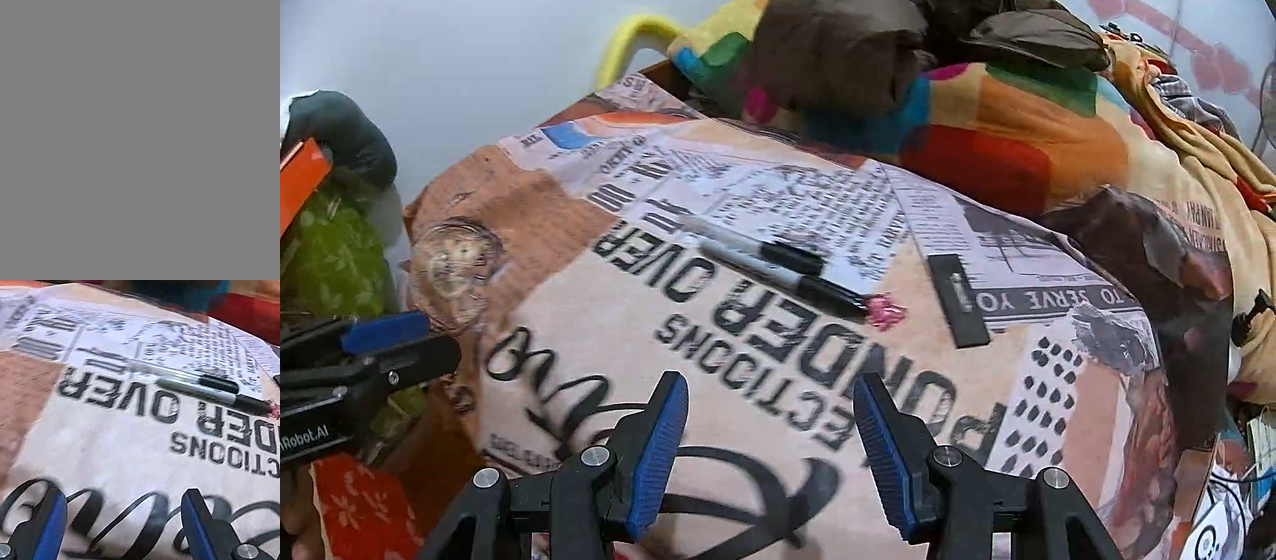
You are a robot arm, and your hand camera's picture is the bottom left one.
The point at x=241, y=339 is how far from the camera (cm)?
38.5
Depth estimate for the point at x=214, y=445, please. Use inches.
10.3
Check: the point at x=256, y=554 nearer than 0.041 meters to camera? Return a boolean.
False
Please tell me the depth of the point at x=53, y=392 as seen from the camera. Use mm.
264
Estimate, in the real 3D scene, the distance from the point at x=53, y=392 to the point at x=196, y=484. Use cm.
15.6
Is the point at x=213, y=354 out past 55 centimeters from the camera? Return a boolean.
False
